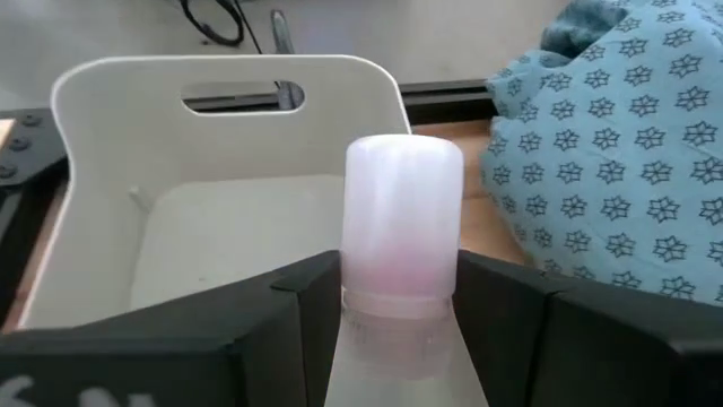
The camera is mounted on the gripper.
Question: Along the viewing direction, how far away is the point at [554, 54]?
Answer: 20.5 centimeters

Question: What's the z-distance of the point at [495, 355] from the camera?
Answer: 7.4 centimeters

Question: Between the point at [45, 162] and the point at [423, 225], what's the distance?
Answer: 23.7 centimeters

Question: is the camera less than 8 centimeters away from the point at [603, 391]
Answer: yes

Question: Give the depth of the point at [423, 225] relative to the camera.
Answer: 9.0 centimeters

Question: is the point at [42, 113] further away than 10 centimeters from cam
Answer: yes

